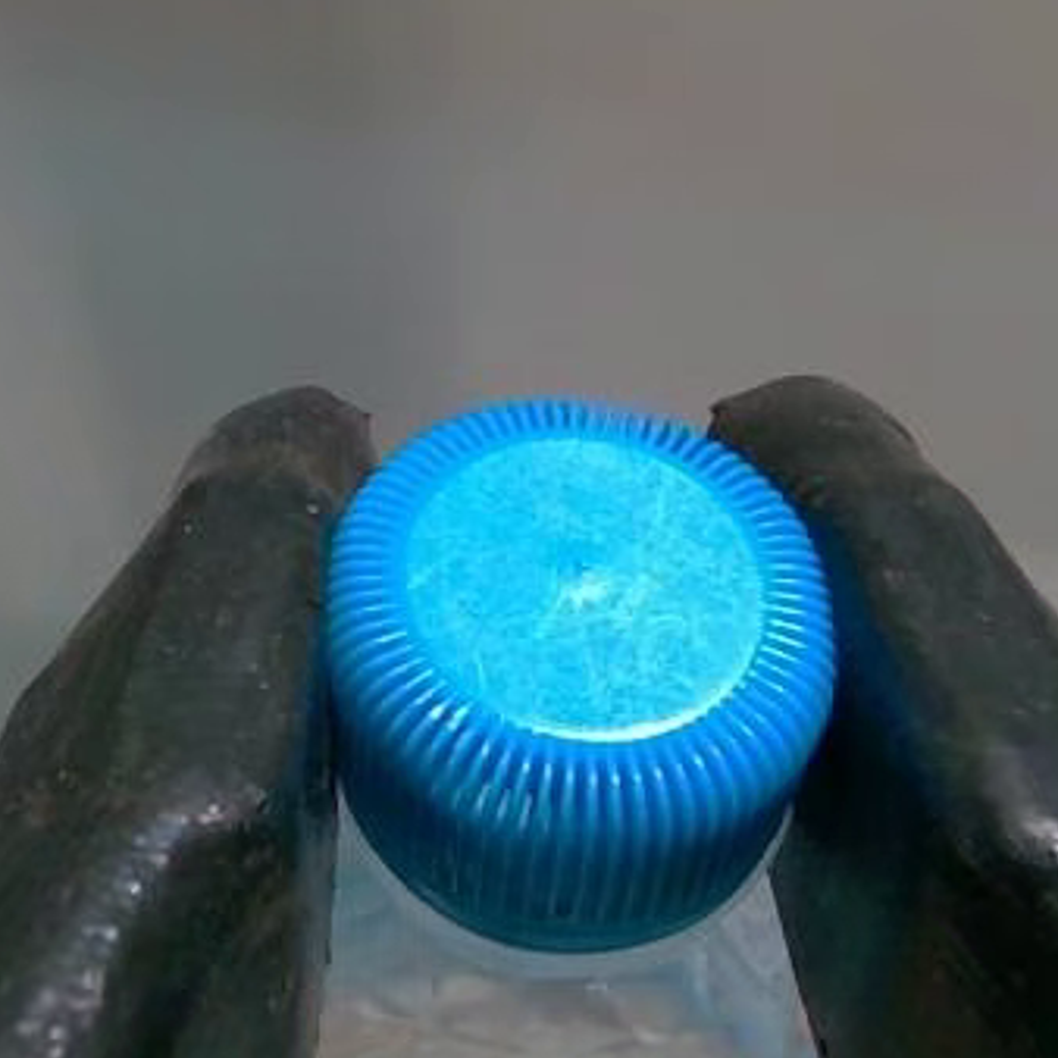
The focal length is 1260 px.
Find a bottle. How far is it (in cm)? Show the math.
Location: (580, 662)
Opposite edges: (337, 755), (803, 764)
Size in pixels = √((803 - 337)² + (764 - 755)²) = 466 px
True size ≈ 2.6 cm
Depth = focal length · true size / size in pixels = 1260 · 2.6 / 466 = 7.0 cm
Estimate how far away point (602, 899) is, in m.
0.067
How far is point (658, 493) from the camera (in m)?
0.075
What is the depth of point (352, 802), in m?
0.072
